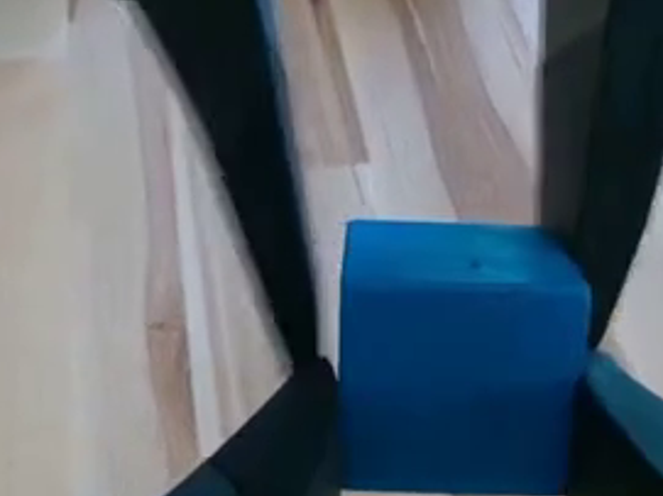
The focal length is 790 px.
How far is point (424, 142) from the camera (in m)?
0.378
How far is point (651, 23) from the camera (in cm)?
9.9
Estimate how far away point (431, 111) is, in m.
0.388
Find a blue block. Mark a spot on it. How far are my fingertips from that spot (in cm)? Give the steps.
Where the fingertips would meet: at (440, 392), depth ≈ 10.9 cm
Blue block: at (463, 291), depth ≈ 9.6 cm
Ahead = object depth - fingertip depth = 9.6 - 10.9 = -1.3 cm
Right of the fingertips ≈ 0.2 cm
Down from the fingertips ≈ -1.4 cm
Total distance = √(ahead² + right² + down²) = √((-1.3)² + 0.2² + (-1.4)²) = 1.9 cm
